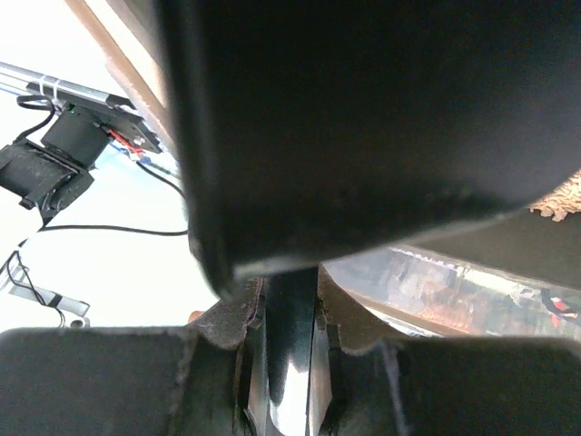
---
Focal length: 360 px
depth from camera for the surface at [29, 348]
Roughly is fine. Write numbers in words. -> Three centimetres.
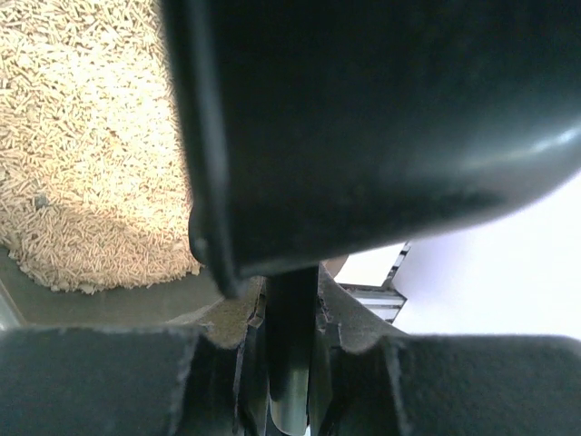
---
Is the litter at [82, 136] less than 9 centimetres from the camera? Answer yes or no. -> No.
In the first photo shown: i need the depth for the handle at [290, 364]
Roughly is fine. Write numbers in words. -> Eleven centimetres.
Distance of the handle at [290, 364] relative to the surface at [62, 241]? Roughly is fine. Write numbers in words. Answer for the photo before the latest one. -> Eighty-seven centimetres.
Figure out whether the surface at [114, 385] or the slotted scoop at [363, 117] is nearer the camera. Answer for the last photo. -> The surface at [114, 385].
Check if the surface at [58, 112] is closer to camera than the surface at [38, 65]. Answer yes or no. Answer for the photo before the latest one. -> No.
